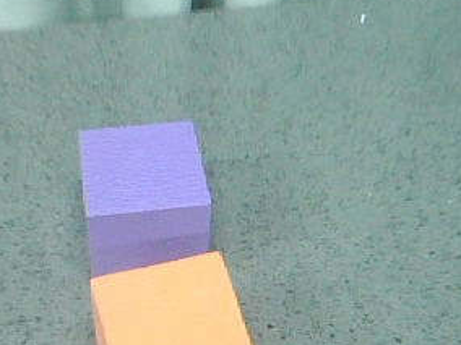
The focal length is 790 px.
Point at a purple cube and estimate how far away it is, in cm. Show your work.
Location: (148, 200)
Edge pixels: (84, 203), (209, 190)
Size in the image = sqrt((209 - 84)**2 + (203 - 190)**2) = 126 px
Physical size ~ 6.0 cm
Depth = focal length * physical size / size in the image = 790 * 6.0 / 126 = 37.6 cm
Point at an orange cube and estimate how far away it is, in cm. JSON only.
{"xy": [172, 340], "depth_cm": 32.1}
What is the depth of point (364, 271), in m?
0.426
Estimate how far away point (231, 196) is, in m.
0.460
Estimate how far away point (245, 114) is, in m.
0.513
